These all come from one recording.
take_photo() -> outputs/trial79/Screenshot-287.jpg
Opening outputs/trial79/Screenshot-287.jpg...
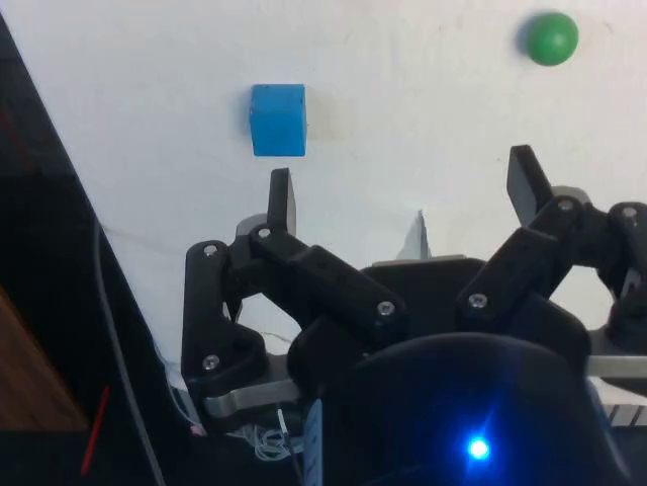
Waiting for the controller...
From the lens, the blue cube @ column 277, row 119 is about 55.7 centimetres away.
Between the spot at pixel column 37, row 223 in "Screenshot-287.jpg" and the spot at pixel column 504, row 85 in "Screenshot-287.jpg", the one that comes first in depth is the spot at pixel column 504, row 85 in "Screenshot-287.jpg".
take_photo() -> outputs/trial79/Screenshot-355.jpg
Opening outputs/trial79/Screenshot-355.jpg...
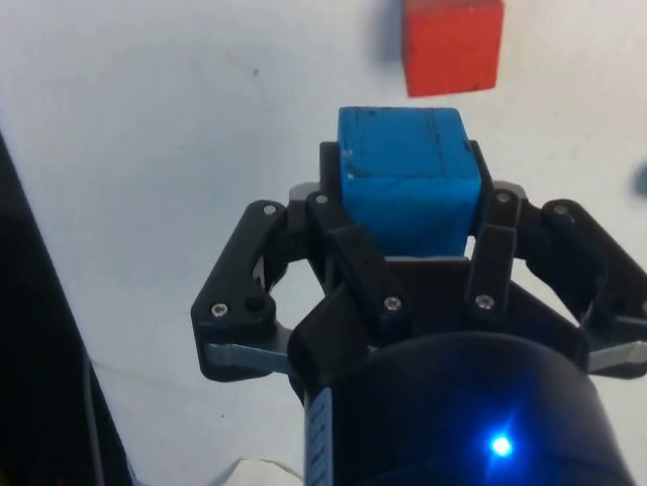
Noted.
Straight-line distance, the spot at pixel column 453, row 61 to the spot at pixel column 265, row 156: 15.8 centimetres.
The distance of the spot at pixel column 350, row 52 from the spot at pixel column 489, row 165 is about 13.4 centimetres.
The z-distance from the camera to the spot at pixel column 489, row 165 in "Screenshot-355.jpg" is 44.7 centimetres.
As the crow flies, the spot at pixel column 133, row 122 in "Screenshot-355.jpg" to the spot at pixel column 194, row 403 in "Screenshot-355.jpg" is 34.4 centimetres.
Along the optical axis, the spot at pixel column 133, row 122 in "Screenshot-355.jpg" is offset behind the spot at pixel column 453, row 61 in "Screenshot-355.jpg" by 8.6 centimetres.
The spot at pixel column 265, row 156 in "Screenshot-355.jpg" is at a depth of 44.4 centimetres.
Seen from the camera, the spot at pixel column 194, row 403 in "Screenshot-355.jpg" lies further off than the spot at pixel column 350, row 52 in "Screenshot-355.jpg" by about 27.2 centimetres.
